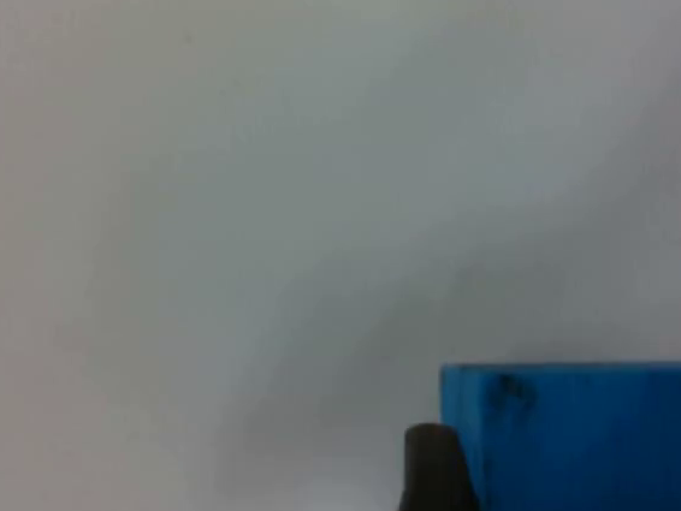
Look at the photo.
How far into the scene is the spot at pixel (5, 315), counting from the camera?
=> 17.1 centimetres.
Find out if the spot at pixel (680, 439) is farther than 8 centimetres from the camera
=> Yes.
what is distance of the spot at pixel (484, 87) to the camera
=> 17.2 centimetres.
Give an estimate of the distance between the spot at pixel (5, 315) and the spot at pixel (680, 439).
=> 14.3 centimetres.
